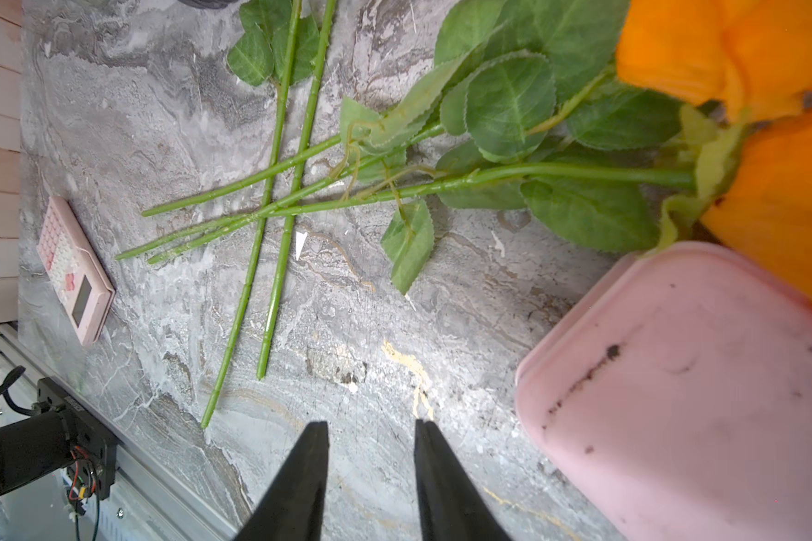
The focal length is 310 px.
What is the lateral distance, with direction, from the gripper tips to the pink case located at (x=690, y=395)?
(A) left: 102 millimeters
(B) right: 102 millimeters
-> (B) right: 102 millimeters
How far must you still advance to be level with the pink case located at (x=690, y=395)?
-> 10 millimeters
